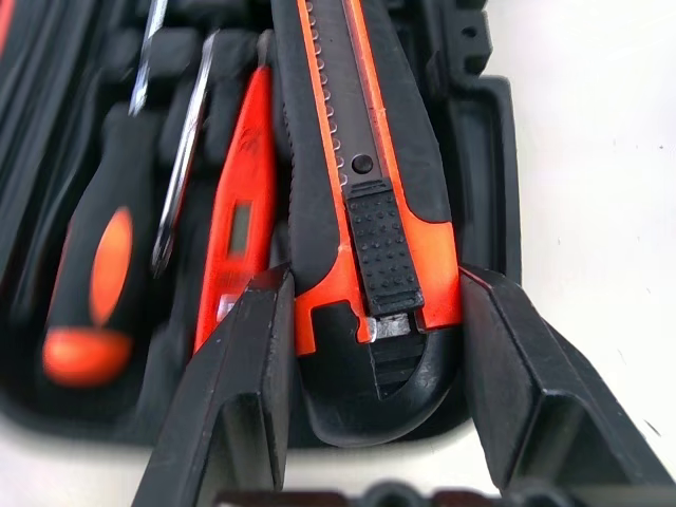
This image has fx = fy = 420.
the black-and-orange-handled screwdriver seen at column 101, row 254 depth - 116mm
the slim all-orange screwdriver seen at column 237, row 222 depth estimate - 121mm
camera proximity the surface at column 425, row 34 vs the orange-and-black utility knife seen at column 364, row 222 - The orange-and-black utility knife seen at column 364, row 222
